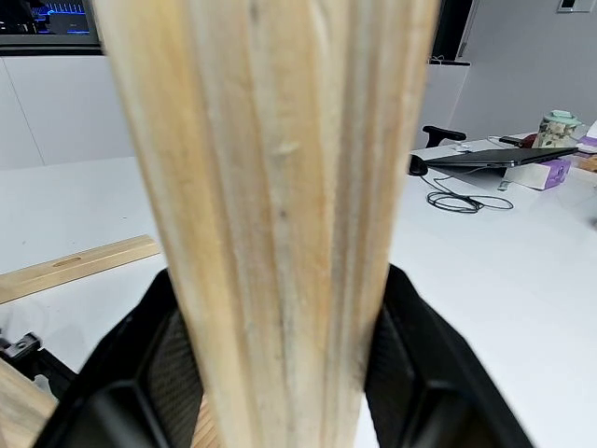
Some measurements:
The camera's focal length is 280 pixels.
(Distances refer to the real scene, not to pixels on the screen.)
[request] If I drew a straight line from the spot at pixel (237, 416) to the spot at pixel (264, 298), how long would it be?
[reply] 1.7 inches
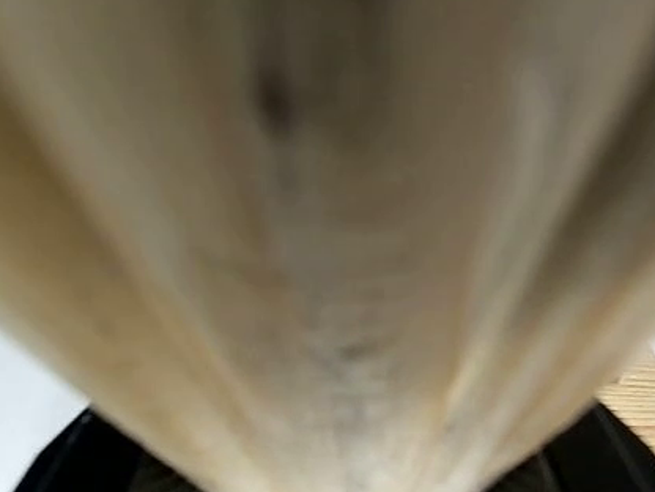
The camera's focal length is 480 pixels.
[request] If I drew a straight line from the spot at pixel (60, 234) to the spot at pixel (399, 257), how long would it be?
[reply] 1.6 inches
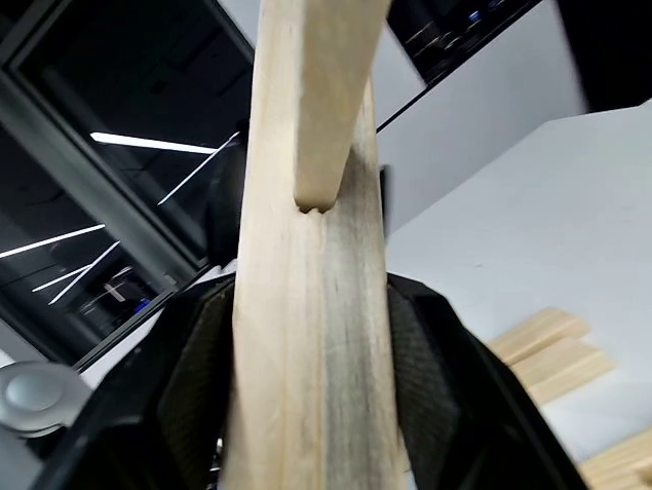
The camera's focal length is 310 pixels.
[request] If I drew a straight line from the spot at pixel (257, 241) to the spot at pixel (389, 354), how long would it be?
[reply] 1.8 inches
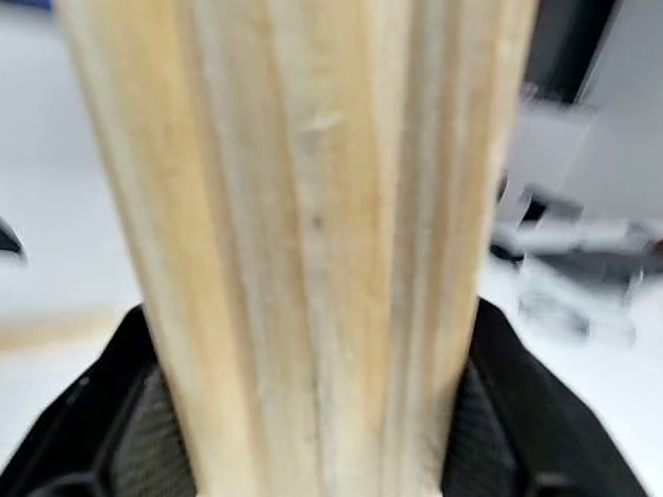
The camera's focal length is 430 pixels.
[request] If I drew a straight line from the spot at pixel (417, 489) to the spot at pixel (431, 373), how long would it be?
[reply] 1.1 inches
